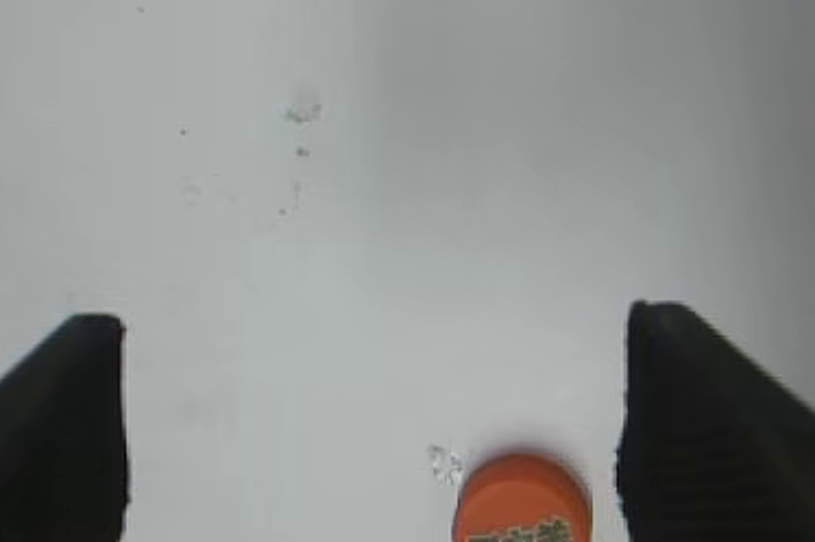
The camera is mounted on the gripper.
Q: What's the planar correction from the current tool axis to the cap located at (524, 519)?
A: right 32 mm; down 86 mm
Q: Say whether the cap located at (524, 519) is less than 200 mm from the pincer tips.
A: yep
